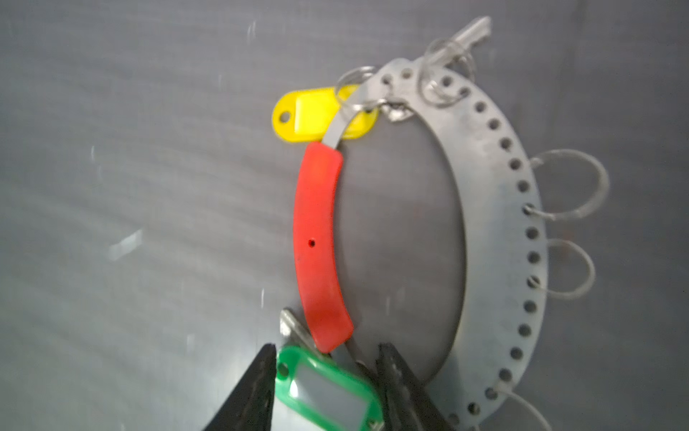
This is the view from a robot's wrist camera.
the green tag alignment move from the gripper's centerline: right: 0.0 in, down: 0.7 in
the green-tagged key at 290,329 vs the yellow-tagged key at 470,32 nearest fingers: the green-tagged key
fingertips to the red sleeve: 1.6 in
